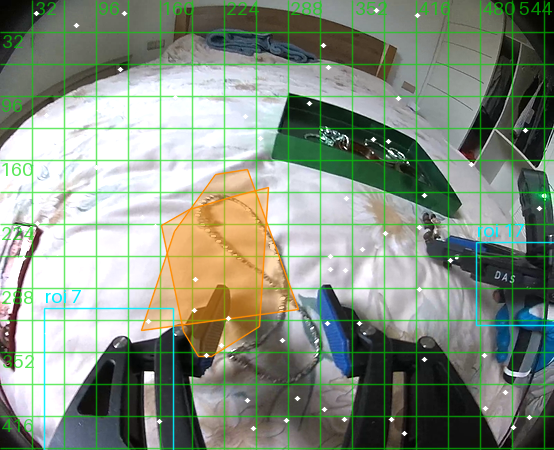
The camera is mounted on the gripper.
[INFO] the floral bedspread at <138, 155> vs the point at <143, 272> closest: The point at <143, 272>.
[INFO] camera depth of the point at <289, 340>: 120 millimeters.
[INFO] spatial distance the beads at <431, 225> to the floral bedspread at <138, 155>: 362 millimeters.
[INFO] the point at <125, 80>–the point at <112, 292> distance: 875 millimeters.
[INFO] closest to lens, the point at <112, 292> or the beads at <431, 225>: The point at <112, 292>.
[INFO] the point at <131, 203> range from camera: 157 millimeters.
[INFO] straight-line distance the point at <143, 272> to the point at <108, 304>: 36 millimeters.
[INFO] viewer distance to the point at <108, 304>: 105 millimeters.
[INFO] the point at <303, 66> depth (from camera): 1020 millimeters.
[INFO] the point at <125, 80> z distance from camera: 503 millimeters.
